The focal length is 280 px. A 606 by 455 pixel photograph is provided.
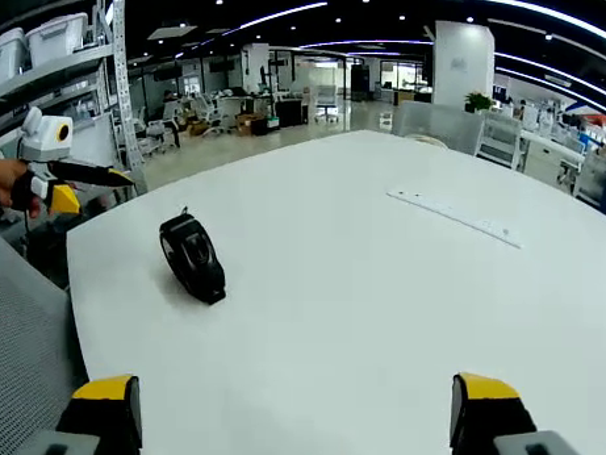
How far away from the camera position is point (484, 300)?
0.283m

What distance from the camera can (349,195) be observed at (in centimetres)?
54.5

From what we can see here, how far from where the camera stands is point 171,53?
4922 mm

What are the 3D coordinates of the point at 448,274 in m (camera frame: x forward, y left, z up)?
(0.329, -0.194, -0.059)

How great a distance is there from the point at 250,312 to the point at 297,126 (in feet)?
16.571

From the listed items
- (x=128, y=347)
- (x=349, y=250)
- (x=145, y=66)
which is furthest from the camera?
(x=145, y=66)

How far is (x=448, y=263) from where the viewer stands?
0.348 m

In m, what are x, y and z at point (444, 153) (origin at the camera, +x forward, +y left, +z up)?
(0.887, -0.510, 0.276)

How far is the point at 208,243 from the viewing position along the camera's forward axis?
29.6 cm

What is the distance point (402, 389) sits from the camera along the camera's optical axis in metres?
0.200

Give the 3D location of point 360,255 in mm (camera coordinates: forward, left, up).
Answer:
(369, -78, -38)

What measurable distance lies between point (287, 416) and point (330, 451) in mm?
47

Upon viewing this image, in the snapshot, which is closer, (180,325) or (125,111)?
(180,325)

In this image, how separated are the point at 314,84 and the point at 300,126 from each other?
125.3cm

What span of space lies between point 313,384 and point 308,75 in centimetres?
612.7

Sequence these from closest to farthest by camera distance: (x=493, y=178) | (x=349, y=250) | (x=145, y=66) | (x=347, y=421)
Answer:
1. (x=347, y=421)
2. (x=349, y=250)
3. (x=493, y=178)
4. (x=145, y=66)

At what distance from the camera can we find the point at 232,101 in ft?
15.131

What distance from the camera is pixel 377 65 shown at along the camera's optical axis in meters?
5.414

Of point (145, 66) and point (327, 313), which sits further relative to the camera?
point (145, 66)

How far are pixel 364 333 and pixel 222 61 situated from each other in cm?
681.5

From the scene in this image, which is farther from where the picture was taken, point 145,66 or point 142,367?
point 145,66

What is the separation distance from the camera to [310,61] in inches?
216.12

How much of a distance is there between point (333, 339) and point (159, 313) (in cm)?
19.8
